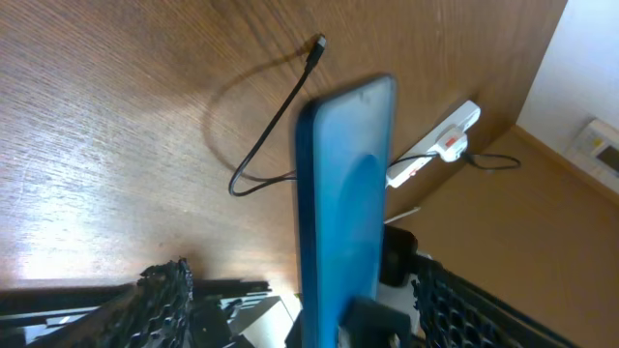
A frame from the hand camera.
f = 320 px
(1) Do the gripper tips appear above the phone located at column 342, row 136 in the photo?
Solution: no
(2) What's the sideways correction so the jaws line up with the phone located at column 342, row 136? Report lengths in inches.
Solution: 0.5in to the right
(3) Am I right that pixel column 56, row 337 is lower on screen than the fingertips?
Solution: yes
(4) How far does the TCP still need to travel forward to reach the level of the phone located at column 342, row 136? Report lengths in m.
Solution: around 0.027m
